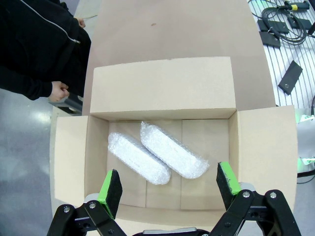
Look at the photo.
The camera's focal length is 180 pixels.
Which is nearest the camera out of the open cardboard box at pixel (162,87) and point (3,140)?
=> the open cardboard box at pixel (162,87)
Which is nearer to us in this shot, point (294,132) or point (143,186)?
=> point (294,132)
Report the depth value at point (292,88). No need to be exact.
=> 537 millimeters
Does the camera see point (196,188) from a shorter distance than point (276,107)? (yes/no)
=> no
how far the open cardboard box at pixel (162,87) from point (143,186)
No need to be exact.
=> 271 millimeters
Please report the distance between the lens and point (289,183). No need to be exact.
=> 266 millimeters
